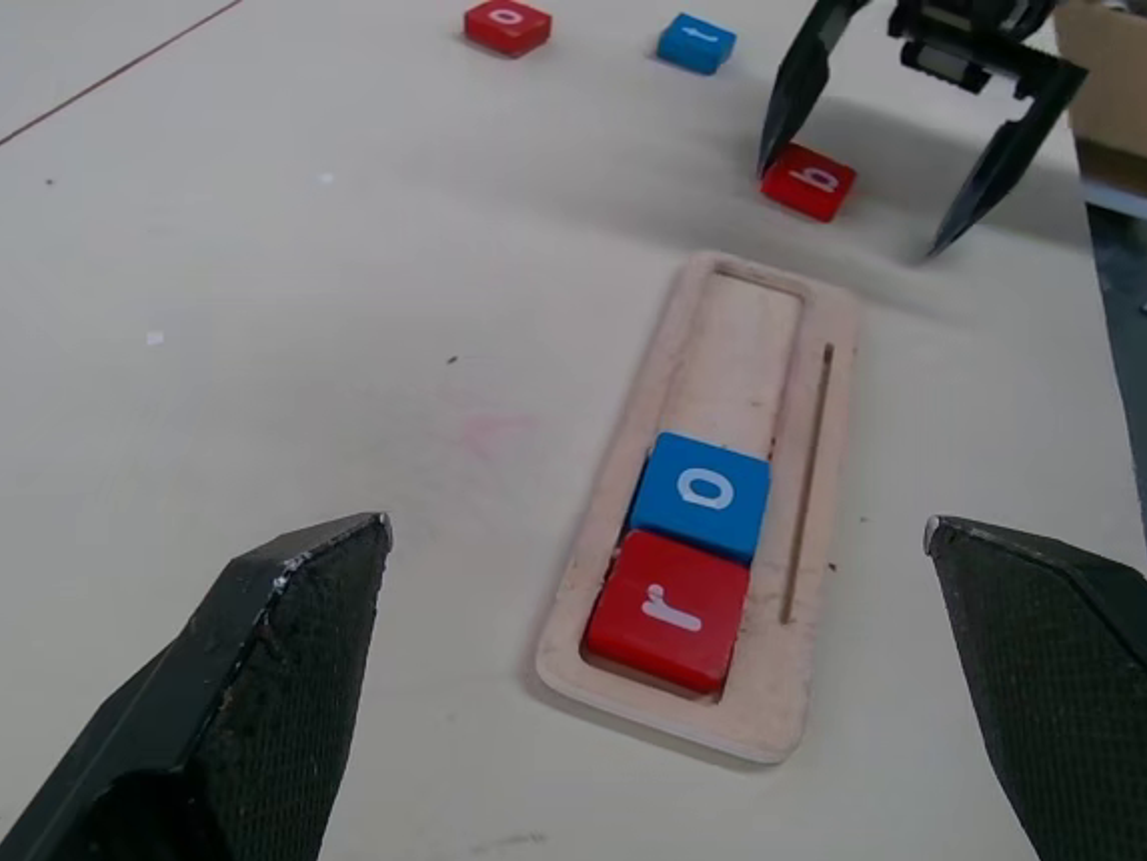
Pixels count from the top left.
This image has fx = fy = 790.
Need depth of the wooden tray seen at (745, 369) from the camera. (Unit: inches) 9.5 in
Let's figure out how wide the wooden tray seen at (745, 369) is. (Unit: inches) 2.4 in
